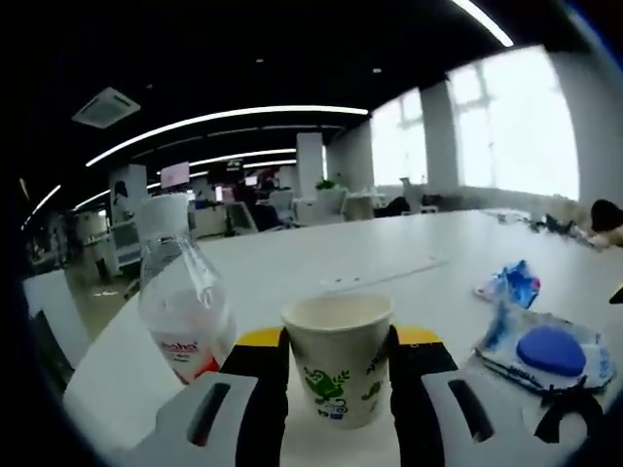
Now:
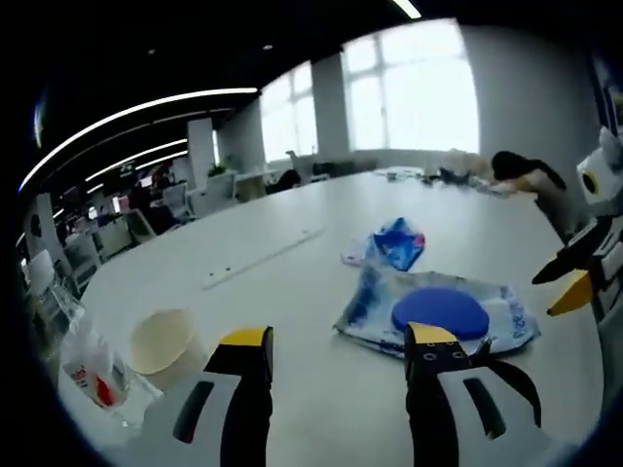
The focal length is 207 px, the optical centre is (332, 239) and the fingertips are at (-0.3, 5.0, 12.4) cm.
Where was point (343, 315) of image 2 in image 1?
[483, 340]
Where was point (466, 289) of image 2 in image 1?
[572, 332]
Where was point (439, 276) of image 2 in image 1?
[554, 318]
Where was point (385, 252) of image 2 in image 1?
[511, 290]
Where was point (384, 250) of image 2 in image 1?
[510, 288]
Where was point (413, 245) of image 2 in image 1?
[530, 288]
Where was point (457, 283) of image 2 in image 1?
[565, 326]
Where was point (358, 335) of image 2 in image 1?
[492, 359]
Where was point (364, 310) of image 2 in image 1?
[496, 339]
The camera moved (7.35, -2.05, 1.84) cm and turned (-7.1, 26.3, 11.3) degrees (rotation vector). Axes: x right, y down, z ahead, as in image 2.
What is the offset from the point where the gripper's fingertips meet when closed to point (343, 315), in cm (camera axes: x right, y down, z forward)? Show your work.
Same point in image 1: (483, 340)
Lens distortion: too large to triangulate
Depth by eye ≈ 19.6 cm
Right of the camera ≈ 1.2 cm
Down from the camera ≈ 7.6 cm
From the fingertips = (right, down, depth) - fingertips = (1.2, 7.6, 19.6) - (-0.3, 5.0, 12.4) = (1.5, 2.6, 7.2) cm
Is that point where the fingertips would close? no
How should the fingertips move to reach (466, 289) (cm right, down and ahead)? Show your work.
Same point in image 1: (572, 332)
Lens distortion: too large to triangulate
Depth by eye ≈ 21.3 cm
Right of the camera ≈ 16.8 cm
Down from the camera ≈ 6.2 cm
From the fingertips = (right, down, depth) - fingertips = (16.8, 6.2, 21.3) - (-0.3, 5.0, 12.4) = (17.1, 1.2, 8.9) cm
Is that point where the fingertips would close? no
